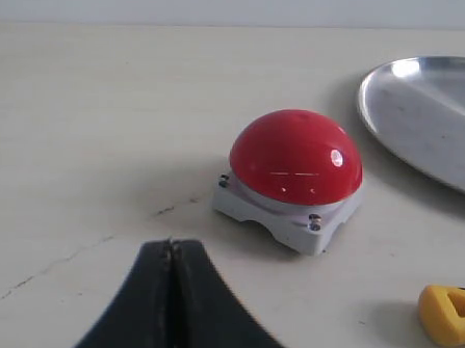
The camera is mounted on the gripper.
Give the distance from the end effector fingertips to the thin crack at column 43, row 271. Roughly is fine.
0.24 meters

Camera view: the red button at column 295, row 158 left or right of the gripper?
right

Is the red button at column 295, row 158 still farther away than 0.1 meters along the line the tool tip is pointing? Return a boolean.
true

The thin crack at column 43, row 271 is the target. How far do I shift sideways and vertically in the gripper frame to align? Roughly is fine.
left by 0.08 meters / down by 0.13 meters

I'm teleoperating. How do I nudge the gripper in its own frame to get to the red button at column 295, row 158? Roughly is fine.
right by 0.08 meters / down by 0.05 meters / forward by 0.19 meters

